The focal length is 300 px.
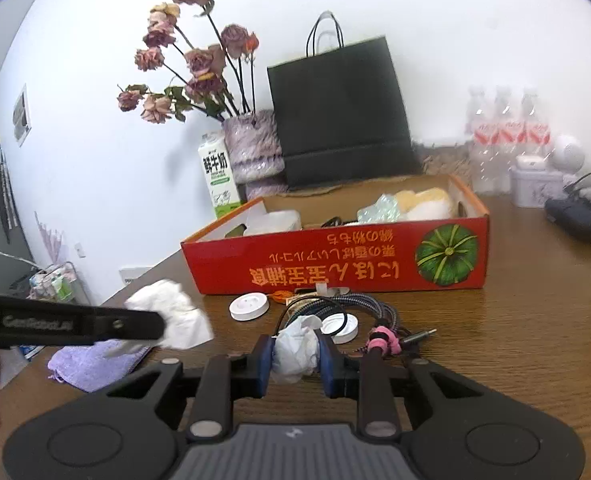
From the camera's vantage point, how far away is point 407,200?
15.13 inches

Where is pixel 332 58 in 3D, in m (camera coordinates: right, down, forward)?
(0.069, -0.343, 0.481)

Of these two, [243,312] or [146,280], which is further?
[146,280]

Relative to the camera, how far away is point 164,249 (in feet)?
3.347

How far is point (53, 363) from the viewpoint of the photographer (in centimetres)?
24.2

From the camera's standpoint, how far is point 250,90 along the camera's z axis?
1.990ft

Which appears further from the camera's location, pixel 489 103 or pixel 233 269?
pixel 489 103

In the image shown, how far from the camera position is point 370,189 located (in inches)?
18.12

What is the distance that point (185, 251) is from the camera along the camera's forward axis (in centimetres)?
33.4

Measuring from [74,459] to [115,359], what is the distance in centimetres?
26.6

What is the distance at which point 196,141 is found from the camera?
2.615 ft

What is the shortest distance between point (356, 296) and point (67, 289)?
1707mm

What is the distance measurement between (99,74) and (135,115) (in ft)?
1.032

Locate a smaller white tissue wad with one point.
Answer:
(295, 353)

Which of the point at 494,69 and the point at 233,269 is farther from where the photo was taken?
the point at 494,69

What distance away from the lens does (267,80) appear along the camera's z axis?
64.0cm

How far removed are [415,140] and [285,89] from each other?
0.268 meters

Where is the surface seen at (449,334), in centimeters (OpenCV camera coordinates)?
(11.7, 6.9, 19.6)
